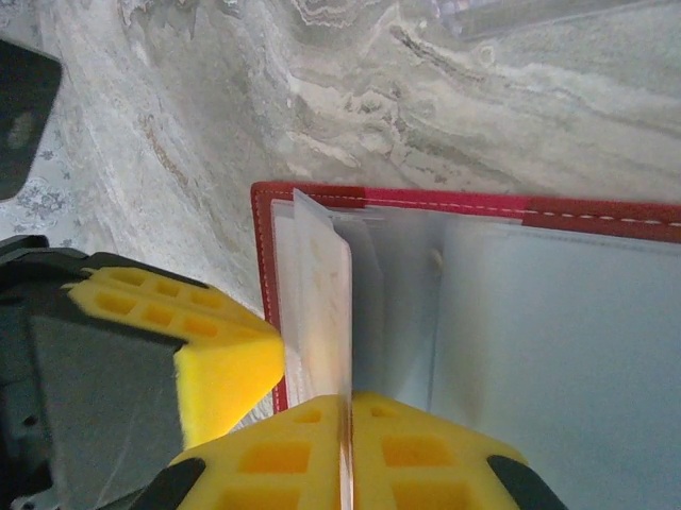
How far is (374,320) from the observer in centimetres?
10.9

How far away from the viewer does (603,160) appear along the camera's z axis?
0.067 m

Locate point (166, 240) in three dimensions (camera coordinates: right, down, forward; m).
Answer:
(-0.108, -0.009, 0.254)

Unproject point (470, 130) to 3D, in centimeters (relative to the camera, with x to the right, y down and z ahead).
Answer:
(2.6, -2.5, 8.4)

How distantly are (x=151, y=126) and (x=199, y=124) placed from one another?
0.066 meters

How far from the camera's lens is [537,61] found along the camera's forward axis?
0.234ft

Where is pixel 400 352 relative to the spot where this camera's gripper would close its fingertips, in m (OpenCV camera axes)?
(0.014, -0.011, 0.013)

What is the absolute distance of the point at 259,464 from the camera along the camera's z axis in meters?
0.070

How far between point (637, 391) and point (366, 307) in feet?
0.196

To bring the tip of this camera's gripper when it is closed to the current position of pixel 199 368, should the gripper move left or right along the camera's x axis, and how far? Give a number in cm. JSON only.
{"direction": "left", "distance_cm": 3.8}

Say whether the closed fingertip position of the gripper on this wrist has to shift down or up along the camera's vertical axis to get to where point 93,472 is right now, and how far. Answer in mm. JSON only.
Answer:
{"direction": "down", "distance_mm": 21}

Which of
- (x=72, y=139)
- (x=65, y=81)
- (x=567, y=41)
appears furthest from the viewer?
(x=72, y=139)

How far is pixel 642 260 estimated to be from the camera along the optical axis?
0.064 m

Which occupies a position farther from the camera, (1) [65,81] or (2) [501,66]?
(1) [65,81]

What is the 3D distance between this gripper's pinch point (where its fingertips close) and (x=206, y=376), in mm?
41

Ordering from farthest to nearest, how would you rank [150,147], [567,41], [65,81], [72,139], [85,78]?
[72,139]
[65,81]
[85,78]
[150,147]
[567,41]

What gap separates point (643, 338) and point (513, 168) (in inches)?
1.42

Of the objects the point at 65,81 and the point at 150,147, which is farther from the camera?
the point at 65,81

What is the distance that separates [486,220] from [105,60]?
287 millimetres

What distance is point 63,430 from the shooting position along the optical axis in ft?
0.338

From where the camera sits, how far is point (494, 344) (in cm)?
8.5

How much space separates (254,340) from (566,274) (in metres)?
0.086

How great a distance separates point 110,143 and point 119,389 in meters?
0.264

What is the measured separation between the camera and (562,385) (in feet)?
0.250

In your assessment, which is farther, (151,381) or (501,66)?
(151,381)

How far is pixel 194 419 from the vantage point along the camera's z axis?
110 millimetres

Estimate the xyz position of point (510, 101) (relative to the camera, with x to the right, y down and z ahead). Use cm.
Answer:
(3.1, -2.9, 7.6)
